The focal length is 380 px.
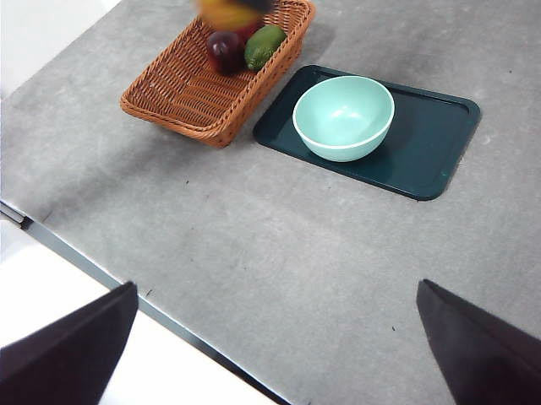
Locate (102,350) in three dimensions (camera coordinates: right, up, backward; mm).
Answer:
(-47, -40, -103)

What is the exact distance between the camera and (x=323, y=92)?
1.627 feet

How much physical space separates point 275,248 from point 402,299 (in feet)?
0.483

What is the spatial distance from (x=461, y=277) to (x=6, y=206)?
24.69 inches

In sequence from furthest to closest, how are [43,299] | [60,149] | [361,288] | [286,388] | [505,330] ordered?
1. [60,149]
2. [43,299]
3. [361,288]
4. [286,388]
5. [505,330]

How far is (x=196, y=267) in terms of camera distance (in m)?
0.449

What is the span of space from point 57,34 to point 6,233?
1.584 feet

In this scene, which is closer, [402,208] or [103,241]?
[402,208]

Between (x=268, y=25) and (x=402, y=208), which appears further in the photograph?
(x=268, y=25)

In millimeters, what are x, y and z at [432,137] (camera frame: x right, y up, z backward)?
(192, 79, -474)

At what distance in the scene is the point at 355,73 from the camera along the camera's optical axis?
22.41 inches

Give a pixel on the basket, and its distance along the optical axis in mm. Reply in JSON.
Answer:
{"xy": [199, 97], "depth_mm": 601}

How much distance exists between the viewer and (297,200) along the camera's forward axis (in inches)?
18.55

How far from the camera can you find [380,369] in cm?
35.3

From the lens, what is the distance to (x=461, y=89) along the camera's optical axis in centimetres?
50.8

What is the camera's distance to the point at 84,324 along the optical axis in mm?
95

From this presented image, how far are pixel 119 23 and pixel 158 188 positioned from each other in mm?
470

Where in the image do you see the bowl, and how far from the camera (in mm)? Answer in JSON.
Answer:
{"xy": [343, 116], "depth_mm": 508}

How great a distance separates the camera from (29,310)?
46.5 cm
